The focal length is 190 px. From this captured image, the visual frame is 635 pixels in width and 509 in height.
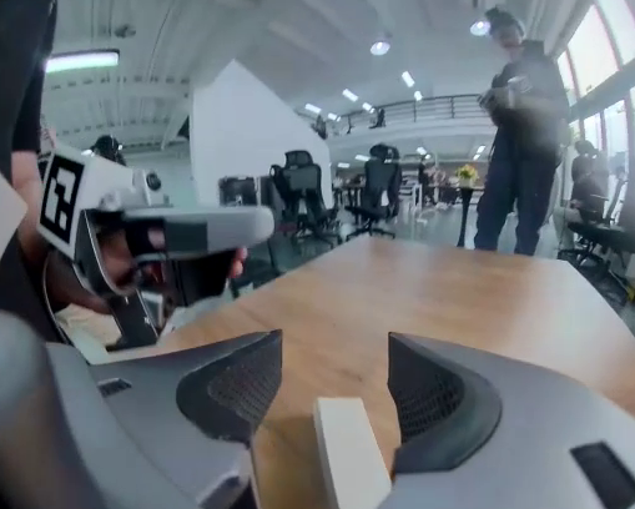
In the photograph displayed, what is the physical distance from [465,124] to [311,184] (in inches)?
186.30

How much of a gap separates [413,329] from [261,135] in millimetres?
3747

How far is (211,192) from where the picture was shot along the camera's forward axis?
2379 millimetres

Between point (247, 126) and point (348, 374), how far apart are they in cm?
357.6

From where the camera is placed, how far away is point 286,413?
211mm

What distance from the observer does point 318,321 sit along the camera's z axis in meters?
0.388

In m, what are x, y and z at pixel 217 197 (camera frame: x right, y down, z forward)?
(-1.431, -0.788, 2.477)

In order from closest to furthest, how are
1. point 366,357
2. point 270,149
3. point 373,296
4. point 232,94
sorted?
1. point 366,357
2. point 373,296
3. point 232,94
4. point 270,149

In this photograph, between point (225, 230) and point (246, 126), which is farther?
point (246, 126)

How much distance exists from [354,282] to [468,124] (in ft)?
18.312

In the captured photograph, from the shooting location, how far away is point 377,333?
332 millimetres

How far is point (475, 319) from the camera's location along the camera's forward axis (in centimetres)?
30.2

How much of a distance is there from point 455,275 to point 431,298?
6.69 inches

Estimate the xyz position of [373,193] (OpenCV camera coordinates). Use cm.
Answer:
(60.0, -65.5, 190.6)

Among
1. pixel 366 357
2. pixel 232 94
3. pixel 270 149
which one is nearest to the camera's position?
pixel 366 357

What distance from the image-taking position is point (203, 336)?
14.17 inches

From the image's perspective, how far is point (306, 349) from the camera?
1.045 feet

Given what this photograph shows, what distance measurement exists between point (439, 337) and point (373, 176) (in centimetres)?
183.6

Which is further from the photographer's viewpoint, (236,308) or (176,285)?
(236,308)

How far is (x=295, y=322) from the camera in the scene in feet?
1.283

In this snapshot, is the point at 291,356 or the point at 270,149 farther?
the point at 270,149

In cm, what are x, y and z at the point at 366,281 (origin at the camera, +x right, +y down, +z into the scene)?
(13.8, 7.8, 52.4)

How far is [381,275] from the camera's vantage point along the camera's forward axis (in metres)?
0.549
